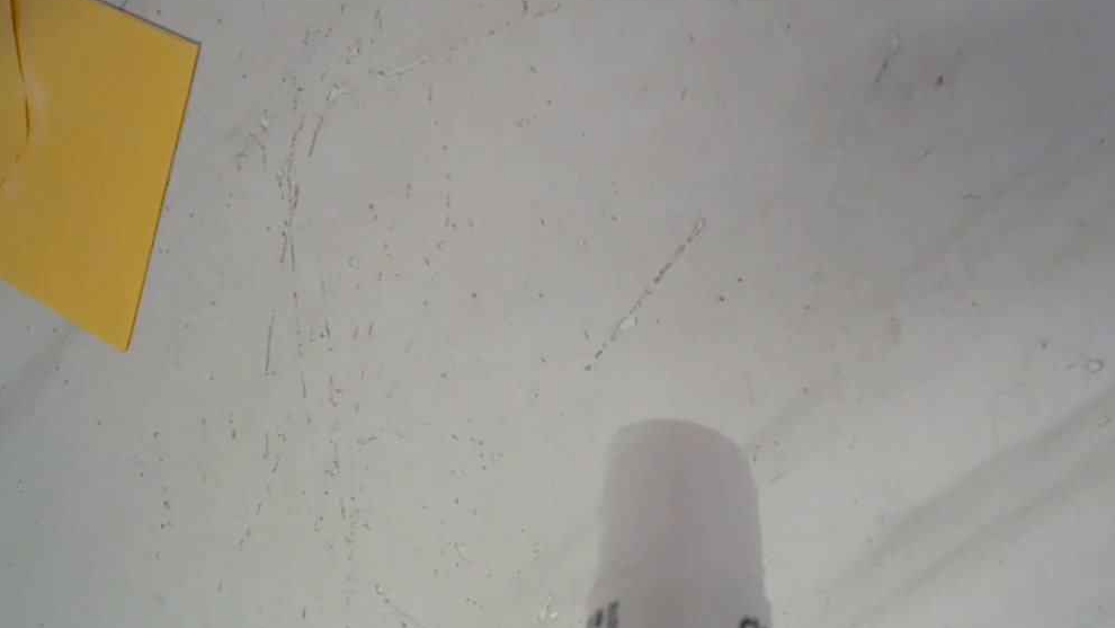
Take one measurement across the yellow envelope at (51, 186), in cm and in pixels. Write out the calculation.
True span ≈ 10.9 cm
Opposite edges: (26, 292), (96, 0)
Apparent span = √((96 − 26)² + (292 − 0)²) = 300 px
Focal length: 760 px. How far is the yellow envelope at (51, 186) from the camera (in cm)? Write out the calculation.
Distance from the camera = focal length × true span / apparent span = 760 × 10.9 / 300 = 27.6 cm
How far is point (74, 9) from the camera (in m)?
0.28
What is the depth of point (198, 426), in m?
0.28
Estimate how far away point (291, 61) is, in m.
0.26
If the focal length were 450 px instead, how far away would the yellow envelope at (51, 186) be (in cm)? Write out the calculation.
Distance from the camera = focal length × true span / apparent span = 450 × 10.9 / 300 = 16.4 cm
